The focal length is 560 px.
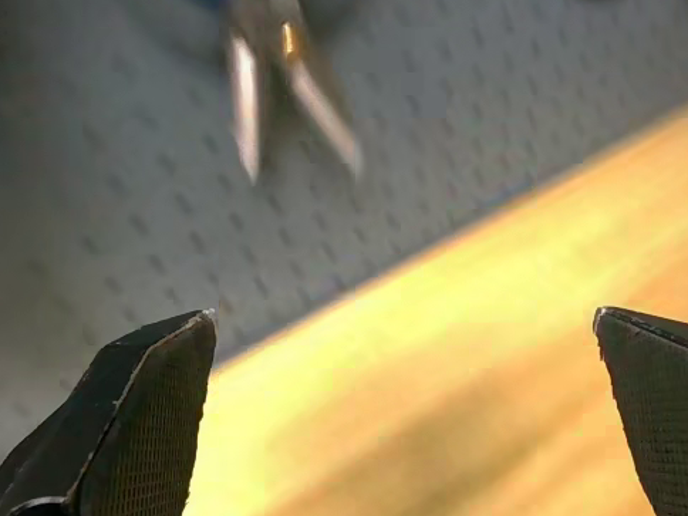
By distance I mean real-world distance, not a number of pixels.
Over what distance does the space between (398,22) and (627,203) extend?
0.697ft

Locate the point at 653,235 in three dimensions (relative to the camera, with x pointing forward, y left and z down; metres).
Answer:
(0.365, -0.204, -0.015)

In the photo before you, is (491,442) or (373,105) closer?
(491,442)

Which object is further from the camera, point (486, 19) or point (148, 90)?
point (486, 19)

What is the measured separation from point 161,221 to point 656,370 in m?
0.26

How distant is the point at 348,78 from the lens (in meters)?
0.31

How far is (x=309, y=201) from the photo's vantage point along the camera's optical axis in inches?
13.37

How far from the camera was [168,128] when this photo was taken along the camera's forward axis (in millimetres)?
276

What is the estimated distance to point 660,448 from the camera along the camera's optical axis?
8.3cm

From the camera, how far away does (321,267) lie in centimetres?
37.2

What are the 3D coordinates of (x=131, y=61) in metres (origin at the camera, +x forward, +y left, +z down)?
(0.252, 0.094, -0.087)

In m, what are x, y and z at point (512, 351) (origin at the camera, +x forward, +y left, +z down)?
(0.314, -0.095, 0.053)

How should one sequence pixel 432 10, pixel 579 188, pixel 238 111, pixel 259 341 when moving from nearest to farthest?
pixel 238 111 → pixel 432 10 → pixel 259 341 → pixel 579 188

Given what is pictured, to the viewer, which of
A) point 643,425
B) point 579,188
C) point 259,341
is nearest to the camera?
point 643,425

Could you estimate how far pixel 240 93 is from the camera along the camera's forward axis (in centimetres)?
24.8

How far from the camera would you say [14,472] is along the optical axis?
0.06 m

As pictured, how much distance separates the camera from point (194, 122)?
279mm

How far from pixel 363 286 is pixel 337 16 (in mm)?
176

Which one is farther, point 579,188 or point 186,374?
point 579,188

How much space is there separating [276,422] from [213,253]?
102 mm

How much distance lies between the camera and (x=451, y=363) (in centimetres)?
31.6

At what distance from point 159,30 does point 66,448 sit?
0.23 metres

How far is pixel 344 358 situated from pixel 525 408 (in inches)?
4.20
